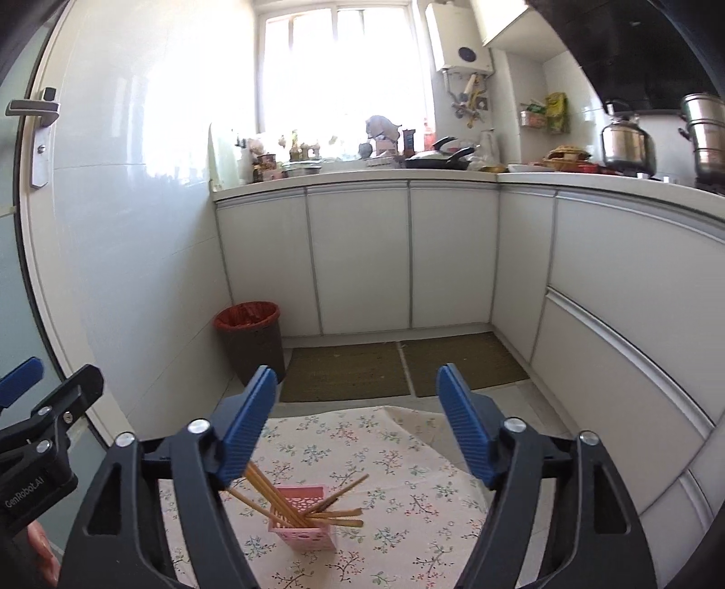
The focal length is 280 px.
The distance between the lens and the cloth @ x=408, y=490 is 0.387 meters.
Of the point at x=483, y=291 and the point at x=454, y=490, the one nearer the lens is the point at x=454, y=490.
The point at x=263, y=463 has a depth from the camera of 0.446 meters.
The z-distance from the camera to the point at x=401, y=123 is 1.452 meters.
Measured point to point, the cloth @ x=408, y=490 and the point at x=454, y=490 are 0.079 meters apart.
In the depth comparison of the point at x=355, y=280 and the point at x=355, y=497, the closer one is the point at x=355, y=497.
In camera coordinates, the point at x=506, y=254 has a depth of 1.055 meters.
